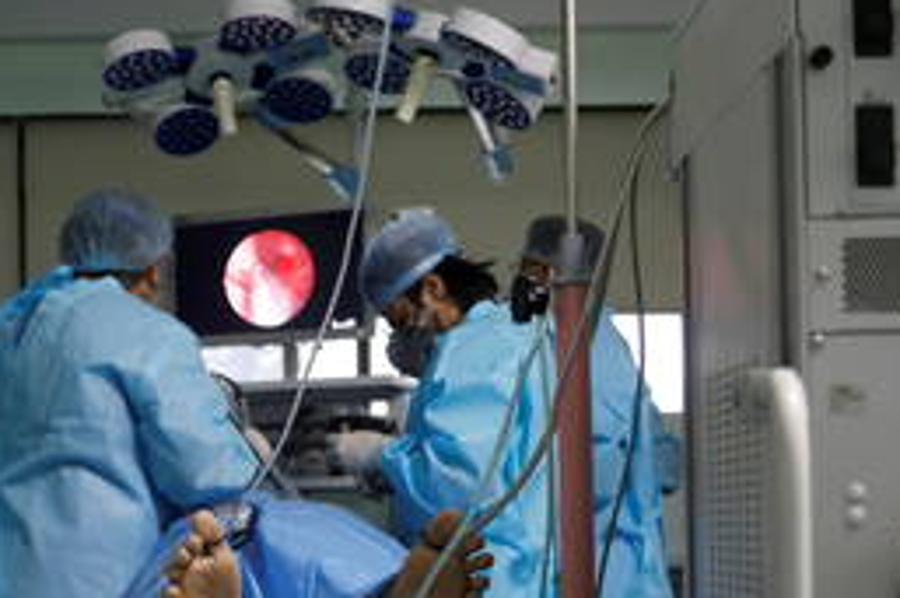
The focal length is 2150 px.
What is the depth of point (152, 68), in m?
4.38
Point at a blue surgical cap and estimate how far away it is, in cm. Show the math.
Position in the image: (117, 232)
Endpoints: (64, 236), (169, 232)
Apparent span = √((169 - 64)² + (236 - 232)²) = 105 px
Actual span ≈ 23.1 cm
Distance = focal length × actual span / apparent span = 2150 × 23.1 / 105 = 473.0 cm
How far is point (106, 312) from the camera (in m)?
3.91
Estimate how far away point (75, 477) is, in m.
3.79
